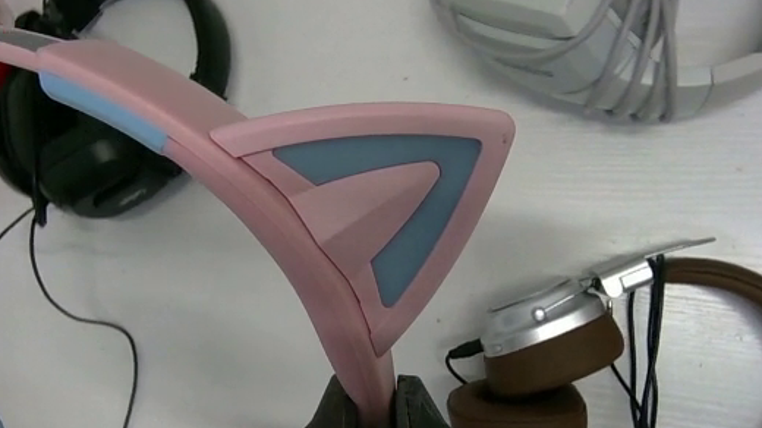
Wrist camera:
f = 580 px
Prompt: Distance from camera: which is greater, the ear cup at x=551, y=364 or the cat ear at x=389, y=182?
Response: The ear cup

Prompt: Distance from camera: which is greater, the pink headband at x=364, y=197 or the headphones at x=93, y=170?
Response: The headphones

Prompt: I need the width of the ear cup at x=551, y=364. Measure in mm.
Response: 23 mm

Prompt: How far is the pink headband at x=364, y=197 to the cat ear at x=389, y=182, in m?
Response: 0.005 m

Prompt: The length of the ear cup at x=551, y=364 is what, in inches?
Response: 2.9 in

